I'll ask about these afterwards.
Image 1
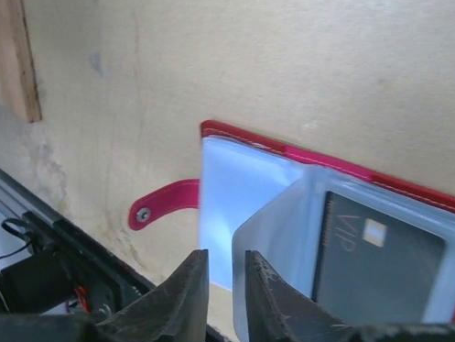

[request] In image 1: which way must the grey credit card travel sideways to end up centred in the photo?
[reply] left
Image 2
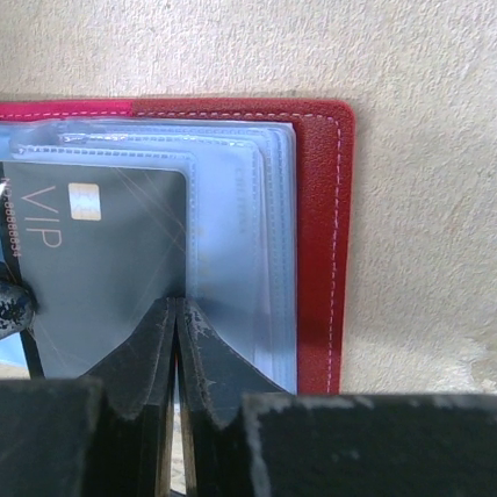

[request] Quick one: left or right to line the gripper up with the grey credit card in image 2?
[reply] left
